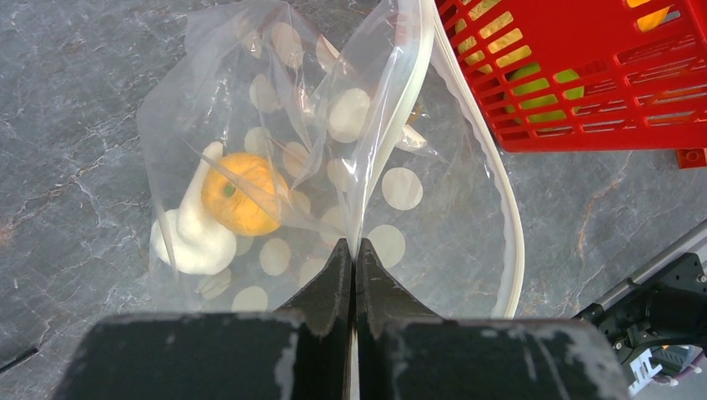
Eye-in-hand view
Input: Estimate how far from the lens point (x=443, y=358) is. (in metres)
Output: 0.031m.
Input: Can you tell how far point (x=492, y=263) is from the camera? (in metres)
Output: 0.395m.
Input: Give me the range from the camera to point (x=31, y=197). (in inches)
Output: 10.6in.
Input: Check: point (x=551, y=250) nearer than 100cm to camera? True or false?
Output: True.
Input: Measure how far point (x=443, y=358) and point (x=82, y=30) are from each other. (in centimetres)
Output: 36.9cm.
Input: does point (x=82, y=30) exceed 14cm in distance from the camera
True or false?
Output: True.
